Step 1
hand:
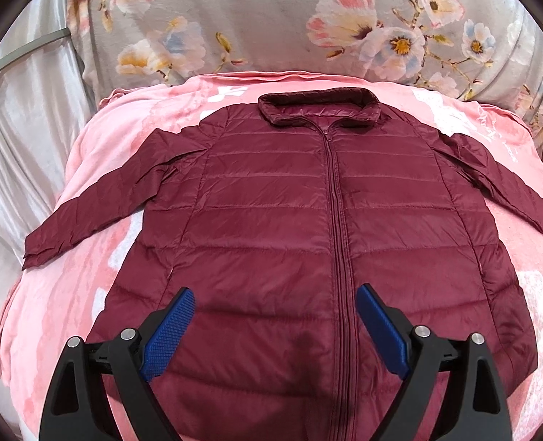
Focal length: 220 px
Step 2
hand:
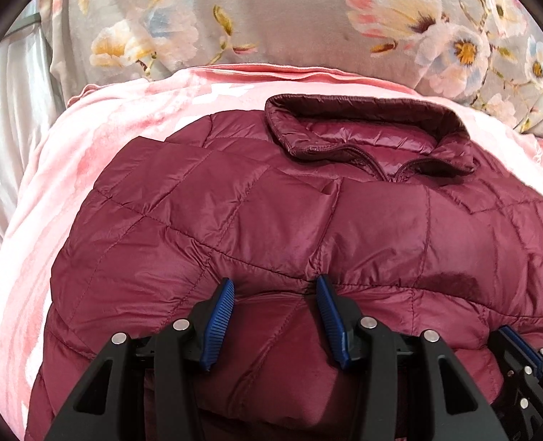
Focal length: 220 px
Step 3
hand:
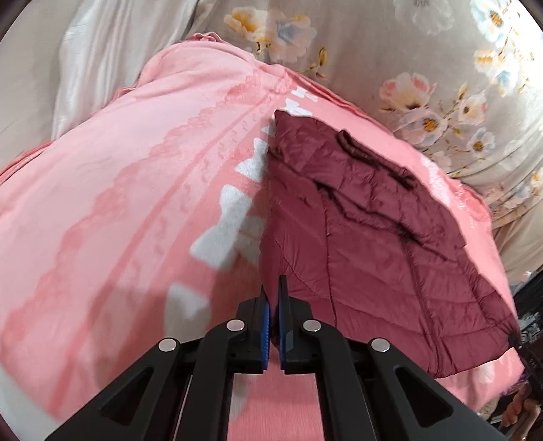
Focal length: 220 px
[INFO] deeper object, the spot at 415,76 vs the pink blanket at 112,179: The spot at 415,76.
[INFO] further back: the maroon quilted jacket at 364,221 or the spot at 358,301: The maroon quilted jacket at 364,221.
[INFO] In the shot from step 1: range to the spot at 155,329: 7.3 cm.
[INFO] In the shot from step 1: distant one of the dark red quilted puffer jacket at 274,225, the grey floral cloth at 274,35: The grey floral cloth.
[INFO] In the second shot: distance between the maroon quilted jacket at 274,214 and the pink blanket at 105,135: 31.0 cm.
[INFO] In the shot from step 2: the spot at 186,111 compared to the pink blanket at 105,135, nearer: The pink blanket at 105,135.
